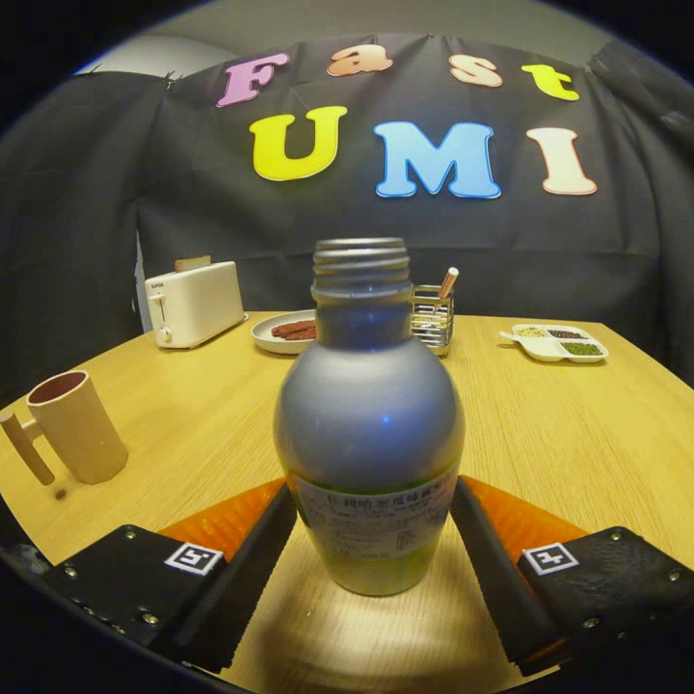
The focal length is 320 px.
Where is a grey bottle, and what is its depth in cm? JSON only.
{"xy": [369, 427], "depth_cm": 8.6}
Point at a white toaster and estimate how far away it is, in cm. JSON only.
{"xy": [194, 297], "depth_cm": 54.3}
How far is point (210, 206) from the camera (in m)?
0.787
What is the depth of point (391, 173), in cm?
67.3
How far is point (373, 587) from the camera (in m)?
0.126
